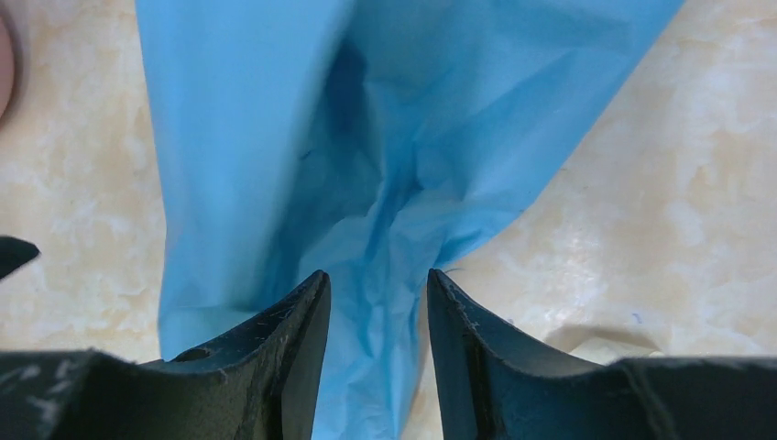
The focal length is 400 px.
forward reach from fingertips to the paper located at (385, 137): 0.082 metres.
